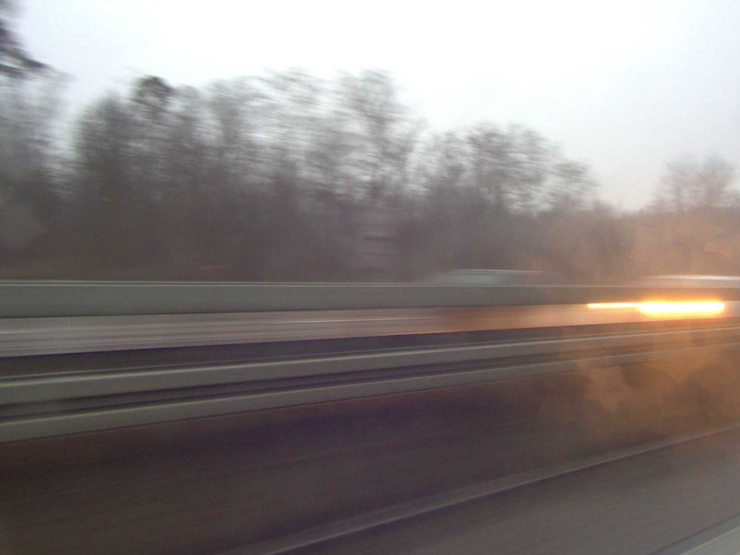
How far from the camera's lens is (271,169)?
2904 centimetres

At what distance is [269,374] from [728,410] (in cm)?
453

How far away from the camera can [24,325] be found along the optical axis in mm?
2913

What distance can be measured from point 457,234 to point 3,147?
35551mm

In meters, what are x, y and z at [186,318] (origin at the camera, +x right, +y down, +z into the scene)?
(-1.19, 0.26, 3.29)

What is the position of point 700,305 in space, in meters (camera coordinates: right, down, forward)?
(7.63, 0.61, 11.63)

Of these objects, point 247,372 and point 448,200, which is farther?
point 448,200

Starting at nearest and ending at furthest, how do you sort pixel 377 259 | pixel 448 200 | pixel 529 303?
1. pixel 529 303
2. pixel 377 259
3. pixel 448 200

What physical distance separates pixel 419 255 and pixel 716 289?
30.4m

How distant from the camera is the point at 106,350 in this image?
140 inches

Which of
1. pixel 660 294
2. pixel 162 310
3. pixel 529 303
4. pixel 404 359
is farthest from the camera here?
pixel 660 294

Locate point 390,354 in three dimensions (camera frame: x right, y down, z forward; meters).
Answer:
(0.17, 0.58, 3.99)

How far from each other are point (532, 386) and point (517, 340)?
3.19ft

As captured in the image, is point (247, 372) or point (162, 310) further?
point (247, 372)

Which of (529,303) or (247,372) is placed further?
(529,303)

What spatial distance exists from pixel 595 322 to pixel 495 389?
1.65 metres

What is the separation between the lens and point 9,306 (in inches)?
113

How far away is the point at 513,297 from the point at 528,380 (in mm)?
1110

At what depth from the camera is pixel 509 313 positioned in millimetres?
5316

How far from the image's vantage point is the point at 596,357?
5310mm

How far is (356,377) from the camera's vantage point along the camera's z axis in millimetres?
3824

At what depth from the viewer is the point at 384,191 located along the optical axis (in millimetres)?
32212

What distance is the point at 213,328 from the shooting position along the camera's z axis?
3564 millimetres
